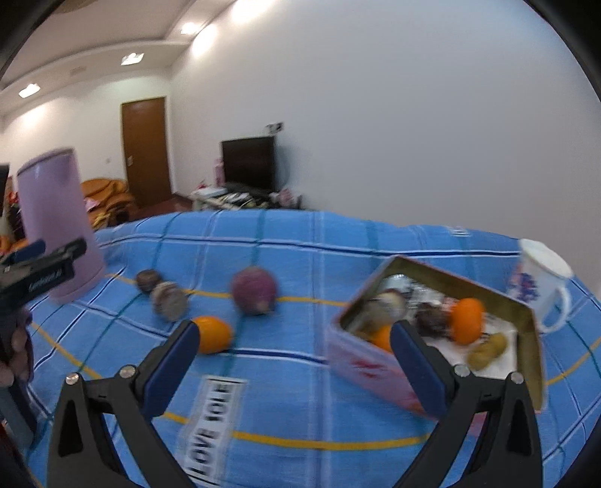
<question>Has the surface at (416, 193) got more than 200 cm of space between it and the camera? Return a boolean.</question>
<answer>false</answer>
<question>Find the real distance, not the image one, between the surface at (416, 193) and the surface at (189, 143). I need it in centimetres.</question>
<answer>322</answer>
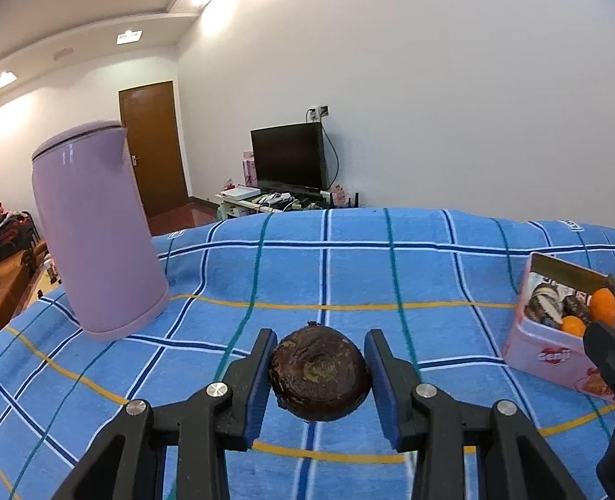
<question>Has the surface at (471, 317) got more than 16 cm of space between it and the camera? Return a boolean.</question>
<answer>true</answer>
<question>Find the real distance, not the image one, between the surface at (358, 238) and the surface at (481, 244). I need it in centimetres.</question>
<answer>16</answer>
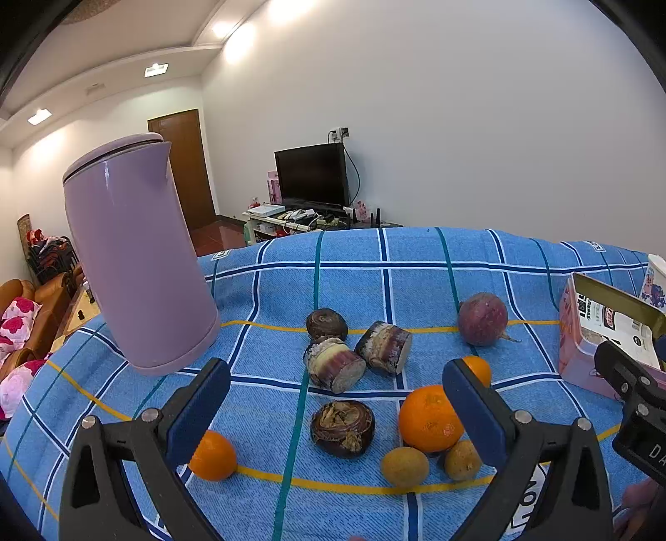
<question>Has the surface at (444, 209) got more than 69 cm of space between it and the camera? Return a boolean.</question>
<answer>true</answer>
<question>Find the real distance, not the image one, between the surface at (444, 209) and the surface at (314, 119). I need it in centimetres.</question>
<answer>123</answer>
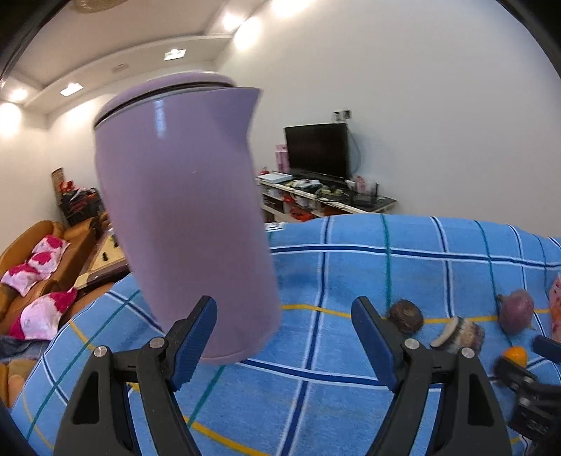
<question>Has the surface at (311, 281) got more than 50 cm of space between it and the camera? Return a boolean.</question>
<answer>false</answer>
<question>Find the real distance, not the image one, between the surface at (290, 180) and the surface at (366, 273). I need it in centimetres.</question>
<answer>196</answer>
